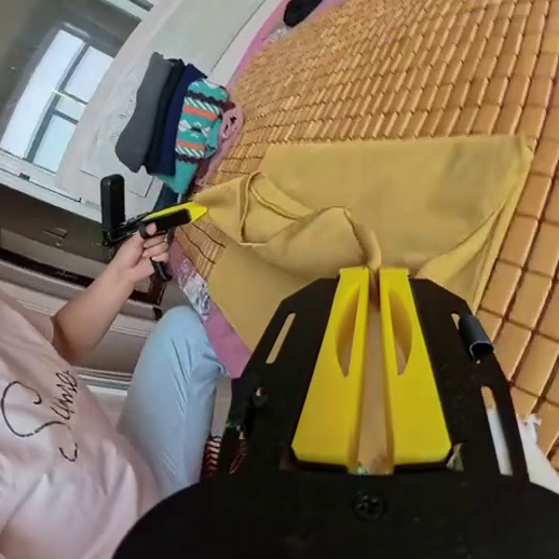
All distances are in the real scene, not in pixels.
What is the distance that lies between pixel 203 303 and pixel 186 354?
0.375 feet

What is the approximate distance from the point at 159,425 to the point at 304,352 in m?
0.534

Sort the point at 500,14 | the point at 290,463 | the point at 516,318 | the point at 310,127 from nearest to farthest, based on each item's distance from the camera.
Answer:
the point at 290,463, the point at 516,318, the point at 500,14, the point at 310,127

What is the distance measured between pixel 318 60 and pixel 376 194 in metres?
0.461

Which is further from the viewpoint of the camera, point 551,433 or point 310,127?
point 310,127

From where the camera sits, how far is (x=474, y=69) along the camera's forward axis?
0.765ft

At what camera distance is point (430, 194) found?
0.240 meters

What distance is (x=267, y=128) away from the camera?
0.615 metres

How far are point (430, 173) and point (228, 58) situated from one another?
1.376m

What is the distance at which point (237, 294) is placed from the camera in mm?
468

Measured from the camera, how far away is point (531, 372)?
0.462ft

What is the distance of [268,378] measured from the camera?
0.079 metres

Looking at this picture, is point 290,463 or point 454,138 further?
point 454,138

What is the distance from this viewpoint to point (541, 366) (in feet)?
0.447

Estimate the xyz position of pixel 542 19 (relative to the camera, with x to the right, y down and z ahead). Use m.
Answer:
(0.262, -0.293, 0.167)

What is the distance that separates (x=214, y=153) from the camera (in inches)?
32.26

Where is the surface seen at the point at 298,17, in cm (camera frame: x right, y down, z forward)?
(0.2, -89.0, 82.2)

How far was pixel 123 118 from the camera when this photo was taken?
3.696ft

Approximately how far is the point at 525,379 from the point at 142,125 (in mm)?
932

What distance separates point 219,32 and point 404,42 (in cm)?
120.1

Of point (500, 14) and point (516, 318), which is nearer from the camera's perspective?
point (516, 318)

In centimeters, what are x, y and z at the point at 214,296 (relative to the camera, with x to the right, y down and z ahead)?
(-11.6, 2.9, 54.0)

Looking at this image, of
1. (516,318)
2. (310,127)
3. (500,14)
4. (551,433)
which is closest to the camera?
(551,433)
